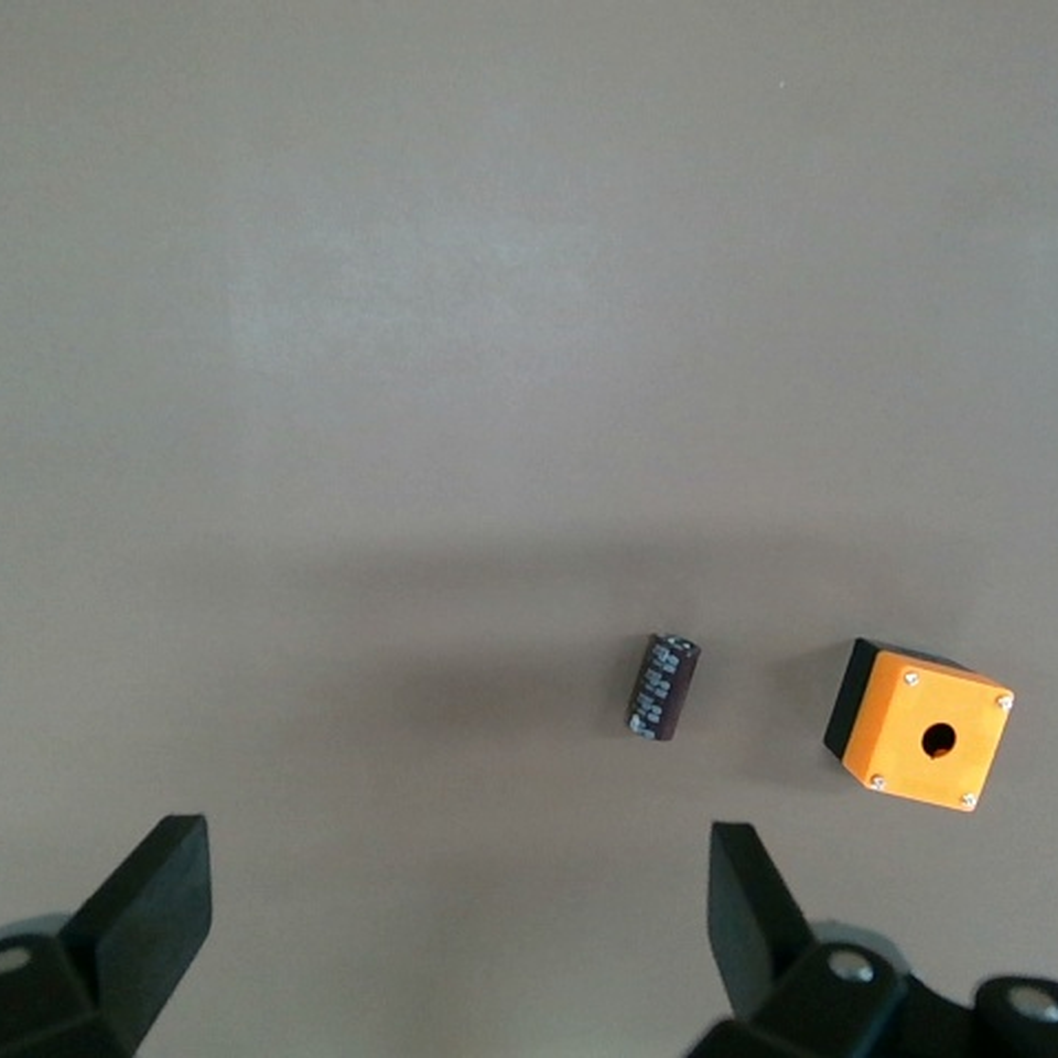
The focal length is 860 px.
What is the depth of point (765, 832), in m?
0.574
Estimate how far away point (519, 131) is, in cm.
49.6
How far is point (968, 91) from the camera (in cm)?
50.5
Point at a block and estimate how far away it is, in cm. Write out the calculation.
Location: (664, 686)
Opposite edges: (644, 738), (677, 637)
Size in pixels = sqrt((677 - 644)^2 + (738 - 637)^2) = 106 px
Physical size: about 6.7 cm
Distance from the camera = focal length * physical size / size in pixels = 860 * 6.7 / 106 = 54.4 cm
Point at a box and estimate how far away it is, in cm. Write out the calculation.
Location: (920, 728)
Opposite edges: (897, 794), (937, 661)
Size in pixels = sqrt((937 - 897)^2 + (794 - 661)^2) = 139 px
Physical size: about 8.3 cm
Distance from the camera = focal length * physical size / size in pixels = 860 * 8.3 / 139 = 51.4 cm
